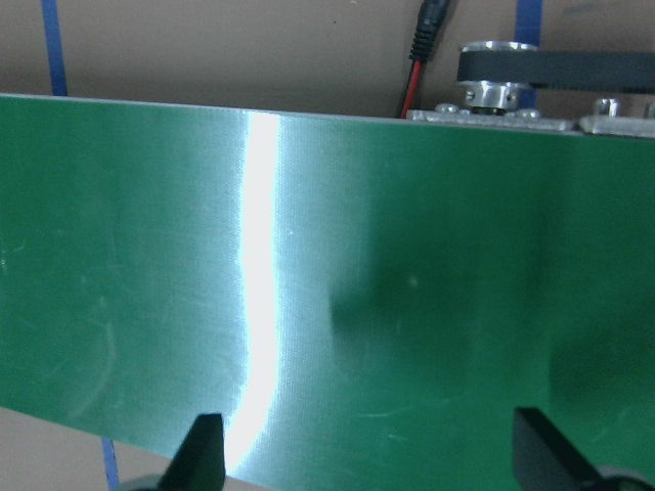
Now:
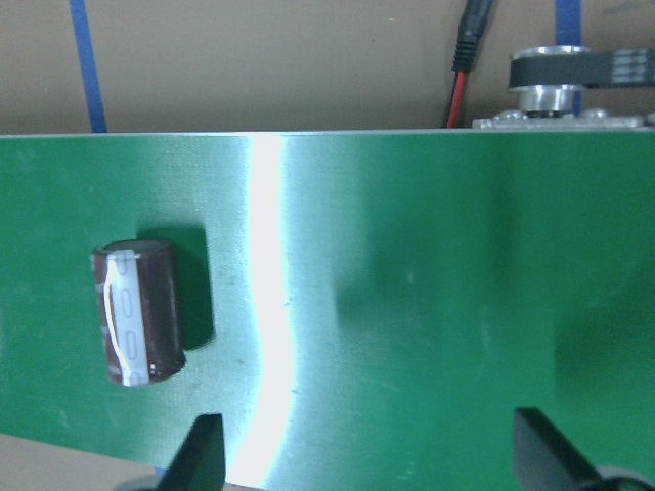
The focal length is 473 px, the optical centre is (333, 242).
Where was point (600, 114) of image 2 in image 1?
[533, 114]
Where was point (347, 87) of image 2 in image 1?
[306, 68]
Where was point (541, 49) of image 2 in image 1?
[489, 43]
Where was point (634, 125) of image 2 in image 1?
[562, 128]
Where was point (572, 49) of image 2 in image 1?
[519, 46]
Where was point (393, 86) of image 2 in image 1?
[352, 70]
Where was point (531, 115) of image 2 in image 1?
[476, 110]
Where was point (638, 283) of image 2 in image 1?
[558, 288]
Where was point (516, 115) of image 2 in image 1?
[451, 108]
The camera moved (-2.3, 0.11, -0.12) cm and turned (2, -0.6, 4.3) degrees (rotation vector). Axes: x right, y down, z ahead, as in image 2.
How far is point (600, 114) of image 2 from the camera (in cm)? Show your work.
In image 1: (533, 114)
Lens distortion: small
Without the rotation = (533, 114) rotated by (-2, 0.6, -4.3) degrees = (527, 116)
Parallax in x = 527 - 600 = -73 px
Pixels from centre = 527 - 333 = 194 px
Depth = (focal length * move right - pixels from centre * move ahead) / parallax = (473 * (-2.3) - 194 * (-0.12)) / (-73) = (-1087.9 - (-23.28)) / (-73) = -1064.62 / (-73) = 14.6 cm
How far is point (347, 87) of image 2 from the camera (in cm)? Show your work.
In image 1: (306, 68)
Lens distortion: small
Without the rotation = (306, 68) rotated by (-2, 0.6, -4.3) degrees = (299, 89)
Parallax in x = 299 - 347 = -48 px
Pixels from centre = 299 - 333 = -34 px
Depth = (focal length * move right - pixels from centre * move ahead) / parallax = (473 * (-2.3) - (-34) * (-0.12)) / (-48) = (-1087.9 - 4.08) / (-48) = -1091.98 / (-48) = 22.7 cm
